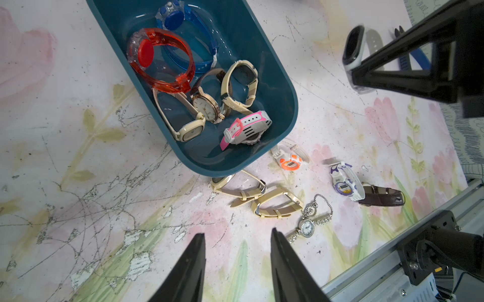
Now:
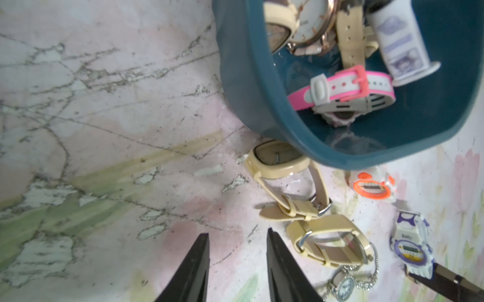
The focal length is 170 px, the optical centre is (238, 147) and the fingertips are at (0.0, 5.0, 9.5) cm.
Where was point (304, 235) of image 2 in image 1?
[257, 207]
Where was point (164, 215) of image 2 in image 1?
[182, 227]
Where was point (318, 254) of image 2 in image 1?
[273, 214]
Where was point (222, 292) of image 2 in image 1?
[228, 255]
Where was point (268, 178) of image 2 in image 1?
[223, 188]
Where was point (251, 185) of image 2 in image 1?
[220, 194]
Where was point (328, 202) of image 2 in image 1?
[263, 184]
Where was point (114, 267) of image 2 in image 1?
[169, 260]
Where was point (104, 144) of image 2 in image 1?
[146, 207]
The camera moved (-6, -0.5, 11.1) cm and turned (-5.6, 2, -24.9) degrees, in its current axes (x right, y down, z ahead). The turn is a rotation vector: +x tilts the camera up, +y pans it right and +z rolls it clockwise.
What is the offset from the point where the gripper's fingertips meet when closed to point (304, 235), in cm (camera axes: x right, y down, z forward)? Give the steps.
Match in image 1: (257, 207)
Lens distortion: small
Corrected for the turn = (257, 207) rotated by (5.6, -2, 24.9) degrees = (228, 190)
Shift in x = 228 - 304 = -76 px
Pixels from centre = 228 - 238 = -10 px
Depth = (focal length × move right - pixels from centre × move ahead) / shift = (170 × (-6) - (-10) × 11.1) / (-76) = (-1020 - (-111)) / (-76) = -909 / (-76) = 12.0 cm
Right of the camera ≈ 4.7 cm
Down from the camera ≈ 5.9 cm
Offset = (right, down, depth) - fingertips = (4.7, 5.9, 12.0) - (0.0, 5.0, 9.5) = (4.7, 0.9, 2.5) cm
Between the fingers? no
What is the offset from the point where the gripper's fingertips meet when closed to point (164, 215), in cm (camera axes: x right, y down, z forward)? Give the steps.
Match in image 1: (182, 227)
Lens distortion: small, but non-square pixels can throw off triangulation
Depth by eye ≈ 10.2 cm
Right of the camera ≈ -4.4 cm
Down from the camera ≈ 3.8 cm
Offset = (right, down, depth) - fingertips = (-4.4, 3.8, 10.2) - (0.0, 5.0, 9.5) = (-4.4, -1.2, 0.7) cm
Between the fingers? maybe
